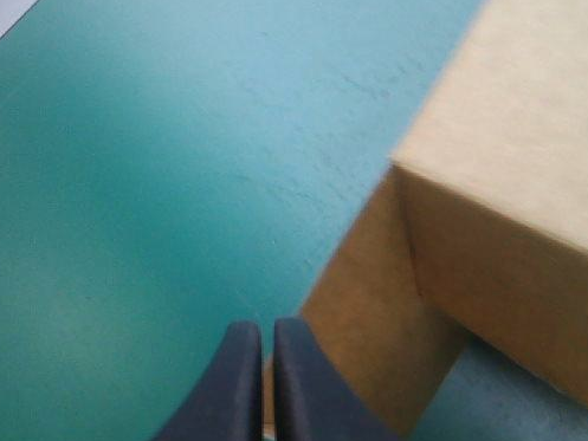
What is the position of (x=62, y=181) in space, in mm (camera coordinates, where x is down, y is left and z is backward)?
(-30, 178, -440)

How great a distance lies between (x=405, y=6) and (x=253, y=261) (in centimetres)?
20.2

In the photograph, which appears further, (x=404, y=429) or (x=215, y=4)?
(x=215, y=4)

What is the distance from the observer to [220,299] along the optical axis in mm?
389

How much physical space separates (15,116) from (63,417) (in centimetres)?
24.1

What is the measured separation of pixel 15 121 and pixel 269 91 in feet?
0.702

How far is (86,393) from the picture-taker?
393 millimetres

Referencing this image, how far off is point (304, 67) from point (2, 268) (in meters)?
0.270

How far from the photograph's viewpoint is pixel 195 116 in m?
0.425

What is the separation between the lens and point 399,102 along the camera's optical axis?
390 mm

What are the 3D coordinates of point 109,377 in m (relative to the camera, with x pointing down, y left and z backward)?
(0.106, 0.125, -0.393)

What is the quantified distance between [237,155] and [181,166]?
4.3 centimetres

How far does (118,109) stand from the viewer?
0.443m

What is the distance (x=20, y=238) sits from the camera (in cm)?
43.7

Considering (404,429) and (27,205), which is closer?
(404,429)

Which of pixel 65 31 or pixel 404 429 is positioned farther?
pixel 65 31

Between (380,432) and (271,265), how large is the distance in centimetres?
30.9

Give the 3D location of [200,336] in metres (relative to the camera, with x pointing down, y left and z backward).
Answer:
(0.077, 0.062, -0.386)

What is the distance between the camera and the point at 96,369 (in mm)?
396

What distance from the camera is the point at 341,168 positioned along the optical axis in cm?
39.0

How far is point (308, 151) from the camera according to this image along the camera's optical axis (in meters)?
0.398
